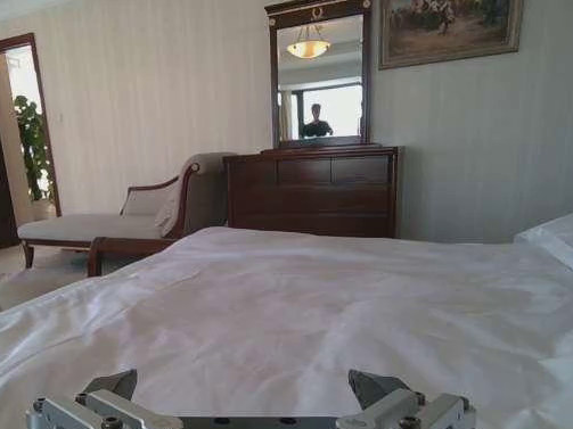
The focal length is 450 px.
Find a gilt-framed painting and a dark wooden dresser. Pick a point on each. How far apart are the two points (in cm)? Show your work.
Gilt-framed painting: pixel (424, 31), depth ≈ 280.8 cm
Dark wooden dresser: pixel (322, 190), depth ≈ 289.7 cm
Difference across the image ≈ 118.4 cm
Depth difference = 289.7 − 280.8 = 8.9 cm
Distance = √(difference across the image² + depth difference²) = √(118.4² + 8.9²) = 118.7 cm
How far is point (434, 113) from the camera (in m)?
2.92
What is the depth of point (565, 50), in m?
2.55
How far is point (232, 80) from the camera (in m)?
3.45
